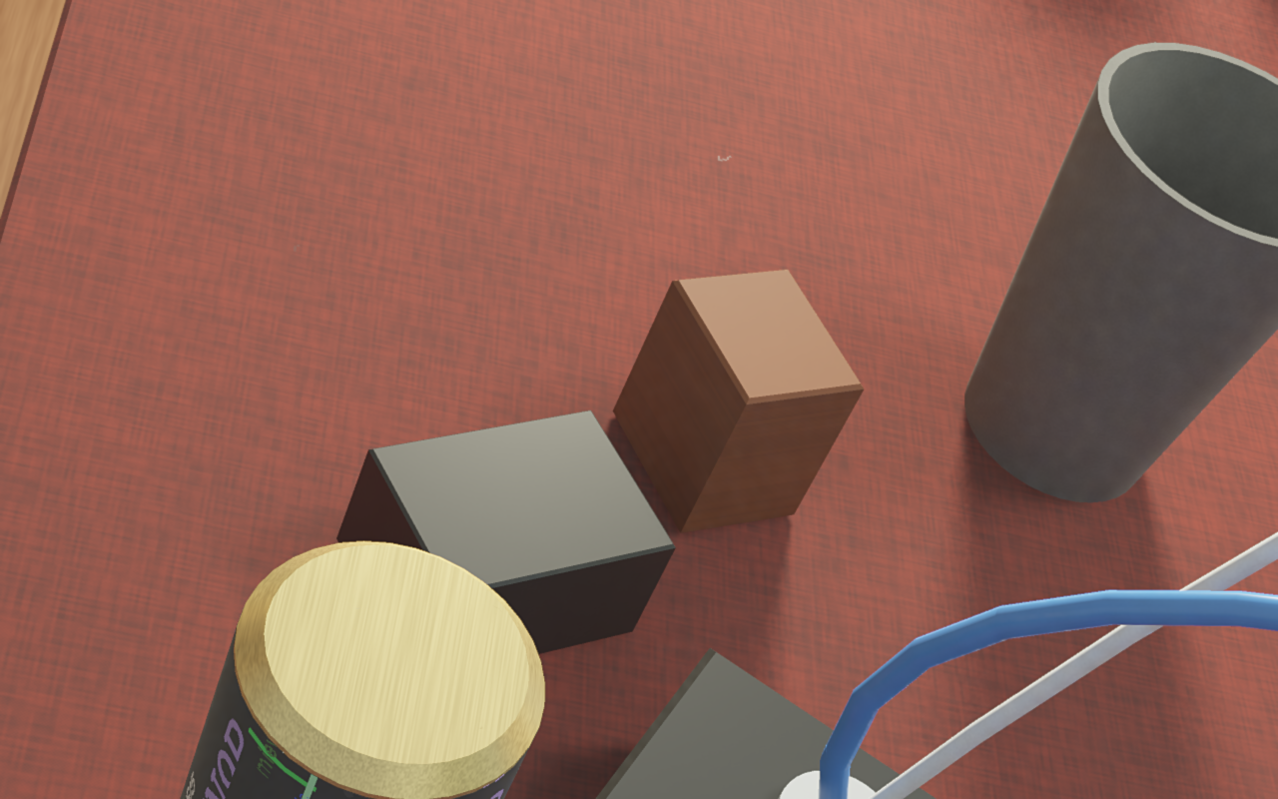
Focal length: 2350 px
[INFO] the block at (735,399) depth estimate: 58.8 cm.
[INFO] pixel (1075,551) depth (from camera): 66.4 cm.
[INFO] camera-to-cup at (1136,275) distance: 61.3 cm.
[INFO] distance from camera to the box at (523,521): 55.5 cm.
[INFO] sensor-to-pixel (1231,771) distance: 62.4 cm.
[INFO] pixel (613,331) depth: 66.6 cm.
